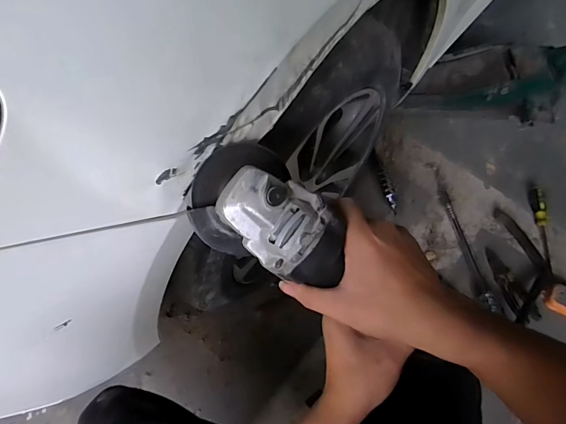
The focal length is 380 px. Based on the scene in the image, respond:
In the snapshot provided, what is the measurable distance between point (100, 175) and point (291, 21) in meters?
0.209

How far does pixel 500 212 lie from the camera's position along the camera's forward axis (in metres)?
1.149

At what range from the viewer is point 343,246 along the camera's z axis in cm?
30.4

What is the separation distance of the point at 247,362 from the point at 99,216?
0.653 metres

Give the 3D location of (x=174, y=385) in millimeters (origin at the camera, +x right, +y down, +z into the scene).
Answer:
(-243, 386, 818)

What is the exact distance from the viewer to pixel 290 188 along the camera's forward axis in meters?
0.310

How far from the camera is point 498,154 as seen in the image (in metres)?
1.380

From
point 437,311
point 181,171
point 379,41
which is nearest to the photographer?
point 437,311

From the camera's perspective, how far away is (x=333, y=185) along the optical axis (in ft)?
3.082

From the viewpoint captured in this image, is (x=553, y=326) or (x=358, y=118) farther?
(x=553, y=326)

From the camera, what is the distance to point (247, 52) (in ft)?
1.064

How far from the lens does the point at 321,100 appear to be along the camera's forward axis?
519 millimetres

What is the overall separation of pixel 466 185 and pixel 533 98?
1.210 ft

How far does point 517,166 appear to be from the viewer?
1.388 m

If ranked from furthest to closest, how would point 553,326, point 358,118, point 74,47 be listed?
point 553,326 → point 358,118 → point 74,47

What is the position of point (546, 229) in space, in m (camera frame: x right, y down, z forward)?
(0.738, 0.052, 1.128)

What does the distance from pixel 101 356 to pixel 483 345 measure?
414 mm

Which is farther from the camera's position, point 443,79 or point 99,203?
point 443,79

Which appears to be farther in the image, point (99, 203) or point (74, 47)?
point (99, 203)

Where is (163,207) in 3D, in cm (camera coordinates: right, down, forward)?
(-11.1, -0.4, 34.4)

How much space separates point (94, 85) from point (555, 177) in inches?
59.32

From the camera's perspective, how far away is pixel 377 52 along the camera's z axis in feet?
1.923

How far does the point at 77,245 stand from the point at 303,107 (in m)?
0.310
